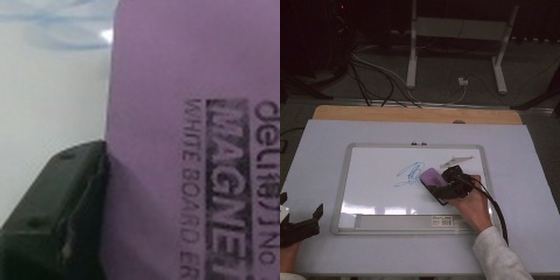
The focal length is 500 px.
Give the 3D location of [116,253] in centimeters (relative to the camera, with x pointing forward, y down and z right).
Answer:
(8.5, 1.9, -0.4)

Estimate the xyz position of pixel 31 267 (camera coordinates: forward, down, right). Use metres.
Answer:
(0.070, 0.018, -0.015)

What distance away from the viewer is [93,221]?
0.083m

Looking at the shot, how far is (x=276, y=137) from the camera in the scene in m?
0.086

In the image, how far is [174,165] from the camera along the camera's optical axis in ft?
0.289

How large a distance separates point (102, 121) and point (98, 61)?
19 millimetres

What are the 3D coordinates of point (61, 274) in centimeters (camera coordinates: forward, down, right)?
(7.0, 1.9, -1.1)

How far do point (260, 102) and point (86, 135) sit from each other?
0.200ft

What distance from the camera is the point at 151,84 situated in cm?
9.5

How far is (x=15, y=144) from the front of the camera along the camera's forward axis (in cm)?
14.1

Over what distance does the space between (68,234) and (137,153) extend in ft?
0.076

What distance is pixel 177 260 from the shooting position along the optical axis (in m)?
0.082

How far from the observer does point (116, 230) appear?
0.086 meters

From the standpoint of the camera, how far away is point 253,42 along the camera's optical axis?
93 mm

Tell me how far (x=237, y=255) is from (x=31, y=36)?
0.101m

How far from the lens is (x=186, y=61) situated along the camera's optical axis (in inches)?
3.73
